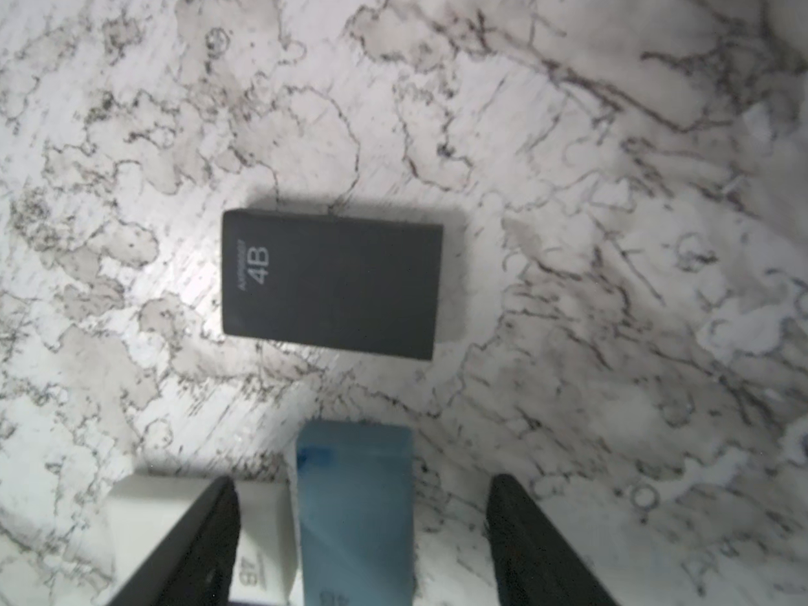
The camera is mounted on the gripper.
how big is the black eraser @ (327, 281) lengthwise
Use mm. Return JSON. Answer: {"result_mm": 44}
